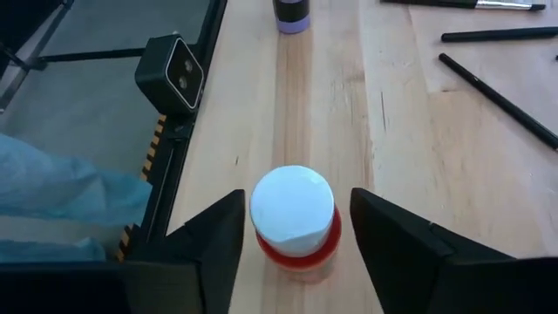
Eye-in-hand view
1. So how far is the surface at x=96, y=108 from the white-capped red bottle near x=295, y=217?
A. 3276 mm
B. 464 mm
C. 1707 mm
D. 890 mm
C
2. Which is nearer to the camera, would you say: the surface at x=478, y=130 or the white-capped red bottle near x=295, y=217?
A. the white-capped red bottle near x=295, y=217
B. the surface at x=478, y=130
A
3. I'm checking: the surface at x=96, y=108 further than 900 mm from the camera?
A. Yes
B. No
A
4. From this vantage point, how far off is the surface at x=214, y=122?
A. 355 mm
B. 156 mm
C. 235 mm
C
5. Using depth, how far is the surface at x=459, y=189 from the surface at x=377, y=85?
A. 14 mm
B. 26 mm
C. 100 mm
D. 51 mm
C
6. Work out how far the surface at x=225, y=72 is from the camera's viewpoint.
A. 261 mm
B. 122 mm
A
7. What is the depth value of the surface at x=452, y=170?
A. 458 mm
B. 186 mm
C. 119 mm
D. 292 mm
B
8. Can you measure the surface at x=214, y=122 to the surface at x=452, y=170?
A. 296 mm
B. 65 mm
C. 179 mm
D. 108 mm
C
